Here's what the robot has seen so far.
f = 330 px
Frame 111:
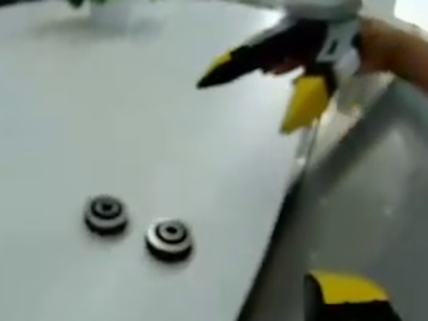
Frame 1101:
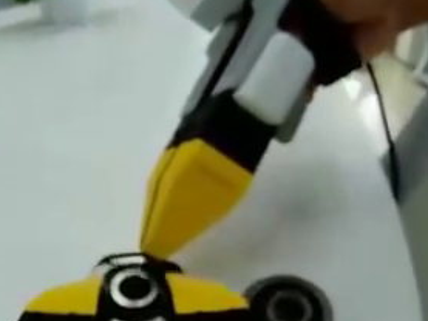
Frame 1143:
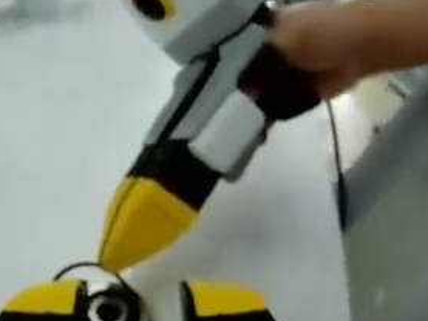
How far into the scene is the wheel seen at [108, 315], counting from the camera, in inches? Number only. 5.8
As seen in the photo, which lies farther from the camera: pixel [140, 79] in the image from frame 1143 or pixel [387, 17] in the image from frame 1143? pixel [140, 79] in the image from frame 1143
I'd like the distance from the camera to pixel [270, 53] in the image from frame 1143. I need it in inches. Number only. 6.0
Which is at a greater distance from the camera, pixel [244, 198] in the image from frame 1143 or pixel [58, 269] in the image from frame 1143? pixel [244, 198] in the image from frame 1143
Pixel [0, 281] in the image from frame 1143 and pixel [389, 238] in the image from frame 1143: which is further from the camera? pixel [389, 238] in the image from frame 1143
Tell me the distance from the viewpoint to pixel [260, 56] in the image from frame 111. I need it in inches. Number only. 12.4
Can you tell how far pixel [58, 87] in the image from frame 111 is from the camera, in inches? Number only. 20.1
